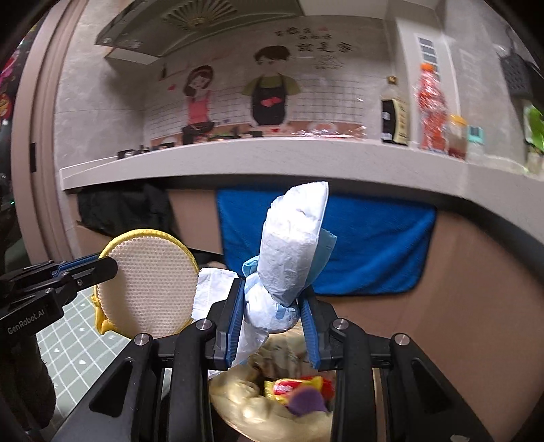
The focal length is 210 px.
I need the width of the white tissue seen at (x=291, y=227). Edge to edge, the white tissue seen at (x=291, y=227) spans 0.02 m.
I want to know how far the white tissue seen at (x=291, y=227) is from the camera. The white tissue seen at (x=291, y=227) sits 0.08 m from the camera.
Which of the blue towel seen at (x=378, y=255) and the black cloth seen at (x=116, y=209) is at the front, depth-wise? Measured from the camera, the closer of the blue towel seen at (x=378, y=255) and the black cloth seen at (x=116, y=209) is the blue towel.
